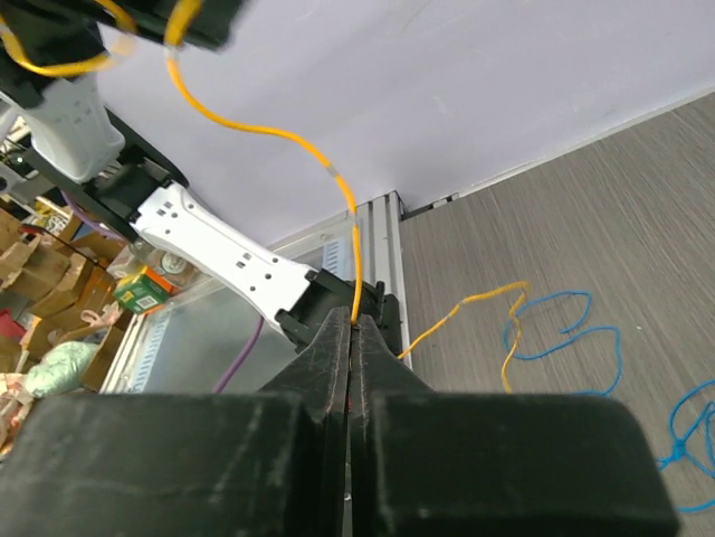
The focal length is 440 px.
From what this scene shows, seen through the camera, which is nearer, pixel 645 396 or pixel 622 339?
pixel 645 396

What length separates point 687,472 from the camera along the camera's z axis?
0.999 ft

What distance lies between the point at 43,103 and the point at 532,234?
1.537 feet

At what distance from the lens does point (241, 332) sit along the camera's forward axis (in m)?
0.669

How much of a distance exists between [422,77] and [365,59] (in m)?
0.077

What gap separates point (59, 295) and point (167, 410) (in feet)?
9.282

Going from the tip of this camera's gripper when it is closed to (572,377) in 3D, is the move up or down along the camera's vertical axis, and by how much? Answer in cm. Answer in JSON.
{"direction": "down", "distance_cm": 7.9}

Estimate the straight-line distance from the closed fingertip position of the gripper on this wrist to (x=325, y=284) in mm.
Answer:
251

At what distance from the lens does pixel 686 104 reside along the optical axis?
510 mm

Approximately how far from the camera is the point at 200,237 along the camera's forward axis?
1.397ft

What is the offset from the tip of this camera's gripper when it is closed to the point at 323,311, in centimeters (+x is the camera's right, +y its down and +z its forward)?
(-2.9, 2.1, 24.5)

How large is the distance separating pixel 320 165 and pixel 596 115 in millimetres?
392

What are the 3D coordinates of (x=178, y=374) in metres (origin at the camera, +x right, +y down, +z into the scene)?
(-0.285, 0.167, 0.684)

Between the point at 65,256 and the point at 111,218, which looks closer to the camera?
the point at 111,218

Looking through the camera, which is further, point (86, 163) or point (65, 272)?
point (65, 272)

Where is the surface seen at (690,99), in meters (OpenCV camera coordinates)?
(0.395, -0.201, 0.516)

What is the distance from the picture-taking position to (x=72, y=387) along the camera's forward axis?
73.72 inches

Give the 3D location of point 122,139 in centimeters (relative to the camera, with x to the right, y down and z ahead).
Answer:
(-22.9, -12.5, 42.0)

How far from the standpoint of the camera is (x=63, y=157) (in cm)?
37.4

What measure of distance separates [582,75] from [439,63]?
185 mm

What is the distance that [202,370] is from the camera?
2.161 feet

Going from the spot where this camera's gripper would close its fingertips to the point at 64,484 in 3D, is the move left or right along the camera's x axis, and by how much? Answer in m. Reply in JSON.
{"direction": "left", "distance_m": 0.018}

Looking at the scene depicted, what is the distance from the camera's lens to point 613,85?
1.841 feet

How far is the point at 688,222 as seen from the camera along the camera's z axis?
0.418 m

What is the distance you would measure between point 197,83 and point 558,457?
0.645 metres

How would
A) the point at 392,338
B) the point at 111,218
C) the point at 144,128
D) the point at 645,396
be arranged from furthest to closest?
the point at 144,128 → the point at 392,338 → the point at 111,218 → the point at 645,396

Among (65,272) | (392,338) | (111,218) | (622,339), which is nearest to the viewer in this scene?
(622,339)
